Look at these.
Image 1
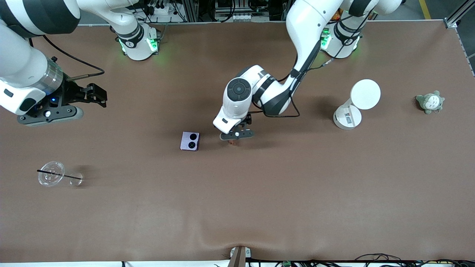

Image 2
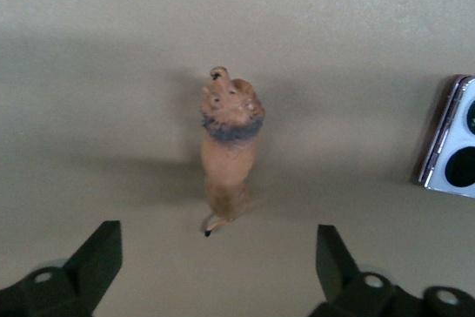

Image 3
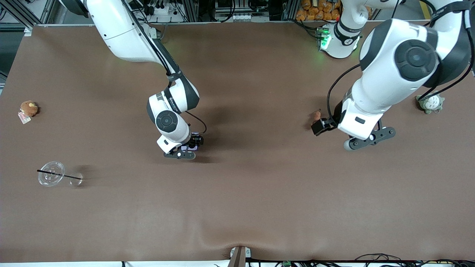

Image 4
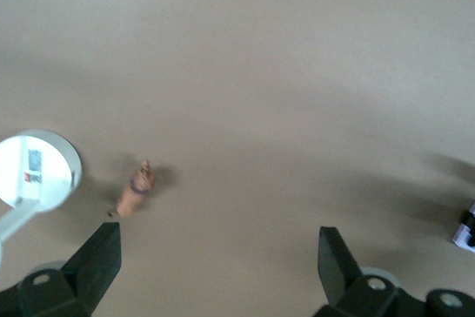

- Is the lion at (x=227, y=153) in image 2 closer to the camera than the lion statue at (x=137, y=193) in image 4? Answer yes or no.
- Yes.
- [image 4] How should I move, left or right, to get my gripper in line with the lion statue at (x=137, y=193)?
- Left.
